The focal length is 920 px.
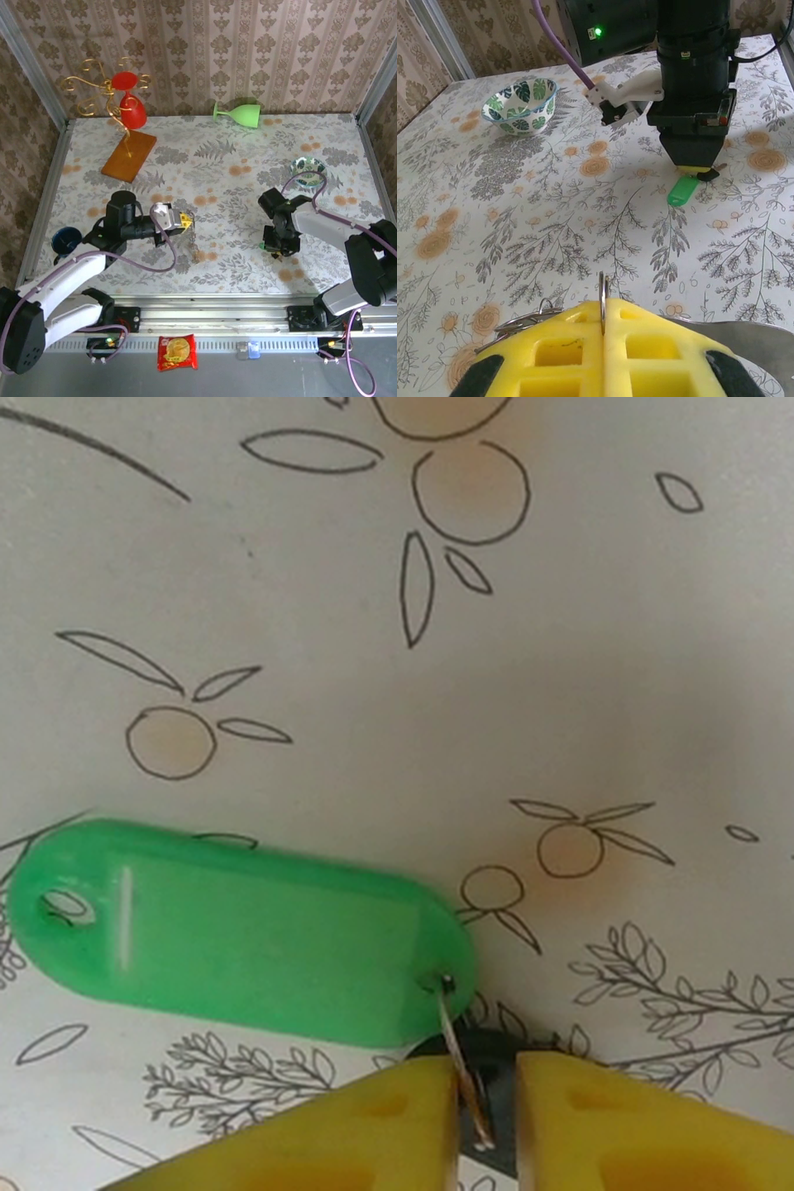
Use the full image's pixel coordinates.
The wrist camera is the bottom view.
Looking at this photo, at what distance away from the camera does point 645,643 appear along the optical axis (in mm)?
79

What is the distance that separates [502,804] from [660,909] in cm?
2.0

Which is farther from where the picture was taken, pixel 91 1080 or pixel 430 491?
pixel 91 1080

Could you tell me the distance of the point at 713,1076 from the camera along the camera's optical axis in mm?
103

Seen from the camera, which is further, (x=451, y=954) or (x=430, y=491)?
(x=451, y=954)

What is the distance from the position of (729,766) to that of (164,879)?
5.7cm

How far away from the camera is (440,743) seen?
8.6cm

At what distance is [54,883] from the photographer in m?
0.097

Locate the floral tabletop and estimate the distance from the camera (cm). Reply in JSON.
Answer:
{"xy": [771, 542], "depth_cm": 7.3}

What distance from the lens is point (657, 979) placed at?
9.7 cm

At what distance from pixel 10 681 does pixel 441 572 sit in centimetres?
4.2

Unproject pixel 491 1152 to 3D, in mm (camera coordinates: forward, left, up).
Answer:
(108, -11, -42)

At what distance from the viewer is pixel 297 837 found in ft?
0.303

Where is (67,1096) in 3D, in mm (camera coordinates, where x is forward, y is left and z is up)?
(113, 39, -36)

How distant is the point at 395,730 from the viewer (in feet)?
0.280

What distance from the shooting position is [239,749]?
0.088 m

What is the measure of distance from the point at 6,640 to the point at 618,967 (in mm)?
68

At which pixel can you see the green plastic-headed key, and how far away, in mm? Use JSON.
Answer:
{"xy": [235, 932], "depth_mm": 96}
